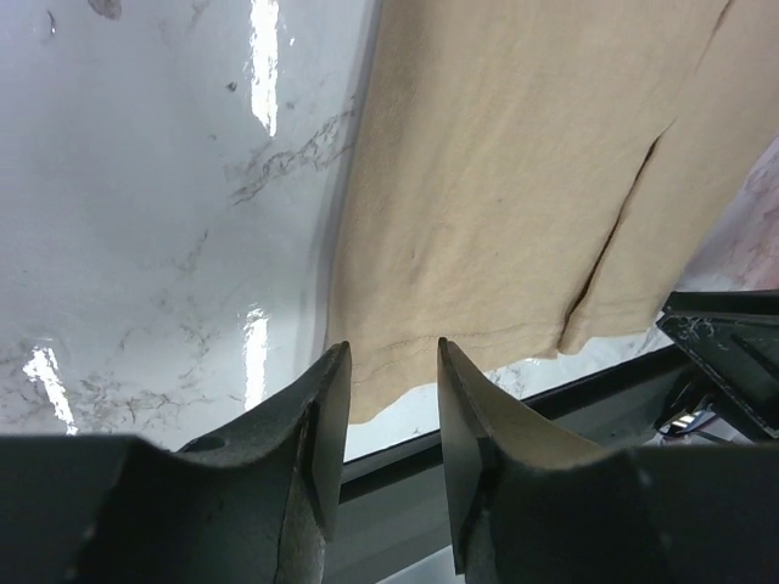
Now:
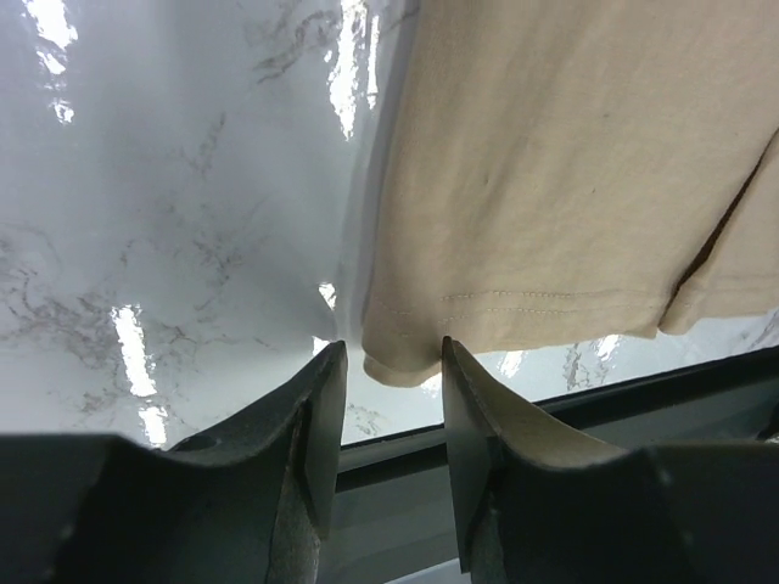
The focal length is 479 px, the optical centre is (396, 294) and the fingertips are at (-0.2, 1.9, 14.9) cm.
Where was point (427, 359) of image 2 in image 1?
[375, 398]
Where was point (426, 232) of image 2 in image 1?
[368, 300]
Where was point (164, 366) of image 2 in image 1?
[151, 428]
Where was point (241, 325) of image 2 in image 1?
[217, 386]
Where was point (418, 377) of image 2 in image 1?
[367, 414]
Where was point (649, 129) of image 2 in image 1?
[533, 206]
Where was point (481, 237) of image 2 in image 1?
[412, 297]
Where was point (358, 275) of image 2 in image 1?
[314, 338]
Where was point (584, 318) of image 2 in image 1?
[499, 349]
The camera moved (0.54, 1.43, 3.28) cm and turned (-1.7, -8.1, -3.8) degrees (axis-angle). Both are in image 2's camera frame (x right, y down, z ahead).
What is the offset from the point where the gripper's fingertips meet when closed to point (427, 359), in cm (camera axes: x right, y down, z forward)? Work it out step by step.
In image 1: (375, 398)
Lens distortion: small
Without the rotation = (375, 398) rotated by (1.7, 8.1, 3.8) degrees = (436, 384)
Parallax in y = 384 − 359 = 25 px
Pixels from centre = 384 − 294 = 90 px
Depth = (focal length × move down − pixels from centre × move ahead) ÷ parallax = (479 × 1.43 − 90 × 3.28) ÷ 25 = (684.97 − 295.2) ÷ 25 = 389.77 ÷ 25 = 15.6 cm
Right of the camera = (x − centre x) × depth ÷ focal length = (427 − 396) × 15.6 ÷ 479 = 1.0 cm
Down from the camera = (y − centre y) × depth ÷ focal length = (359 − 294) × 15.6 ÷ 479 = 2.1 cm
Offset = (right, down, depth) − fingertips = (1.0, 2.1, 15.6) − (-0.2, 1.9, 14.9) = (1.2, 0.2, 0.7) cm
Is that point where the fingertips would close? yes
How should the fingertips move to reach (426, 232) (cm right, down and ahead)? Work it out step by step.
In image 1: (368, 300)
Lens distortion: small
Without the rotation = (368, 300) rotated by (1.7, 8.1, 3.8) degrees = (436, 286)
Parallax in y = 286 − 232 = 54 px
Pixels from centre = 286 − 294 = -8 px
Depth = (focal length × move down − pixels from centre × move ahead) ÷ parallax = (479 × 1.43 − (-8) × 3.28) ÷ 54 = (684.97 − (-26.24)) ÷ 54 = 711.21 ÷ 54 = 13.2 cm
Right of the camera = (x − centre x) × depth ÷ focal length = (426 − 396) × 13.2 ÷ 479 = 0.8 cm
Down from the camera = (y − centre y) × depth ÷ focal length = (232 − 294) × 13.2 ÷ 479 = -1.7 cm
Offset = (right, down, depth) − fingertips = (0.8, -1.7, 13.2) − (-0.2, 1.9, 14.9) = (1.0, -3.6, -1.7) cm
Is that point where the fingertips would close? no
